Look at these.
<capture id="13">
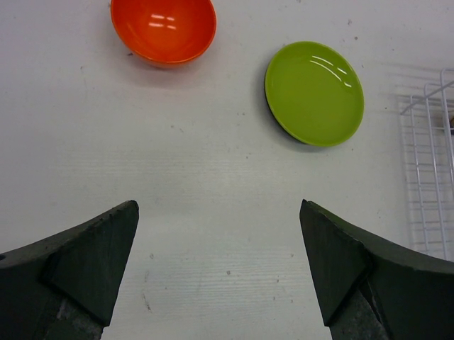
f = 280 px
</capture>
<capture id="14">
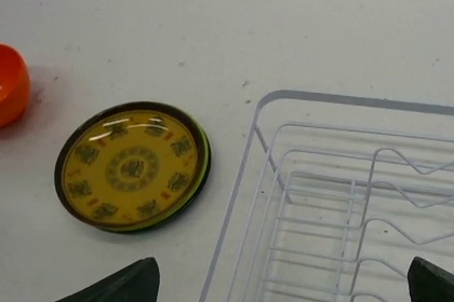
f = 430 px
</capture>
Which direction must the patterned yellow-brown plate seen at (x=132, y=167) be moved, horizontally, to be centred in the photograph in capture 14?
Right

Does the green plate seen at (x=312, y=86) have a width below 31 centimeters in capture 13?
Yes

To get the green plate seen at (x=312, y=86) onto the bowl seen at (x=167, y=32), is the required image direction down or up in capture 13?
Up

